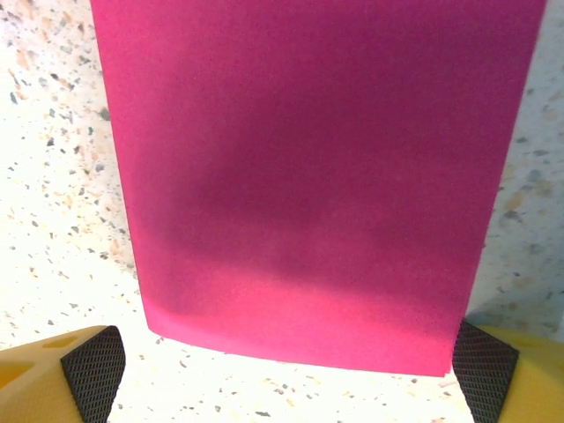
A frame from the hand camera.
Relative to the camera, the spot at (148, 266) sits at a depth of 4.2 in.
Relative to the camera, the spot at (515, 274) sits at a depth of 3.2 in.
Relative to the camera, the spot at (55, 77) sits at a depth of 3.6 in.
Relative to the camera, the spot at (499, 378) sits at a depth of 2.9 in.
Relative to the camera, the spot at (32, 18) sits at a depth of 3.5 in.
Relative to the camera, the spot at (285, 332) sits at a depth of 4.1 in.
